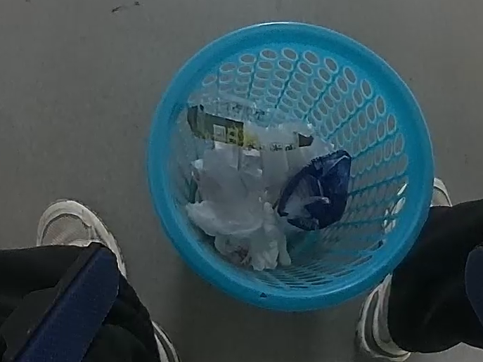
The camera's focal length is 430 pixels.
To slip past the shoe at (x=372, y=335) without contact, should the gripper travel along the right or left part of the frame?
left
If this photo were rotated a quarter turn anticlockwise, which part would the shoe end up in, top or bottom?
top
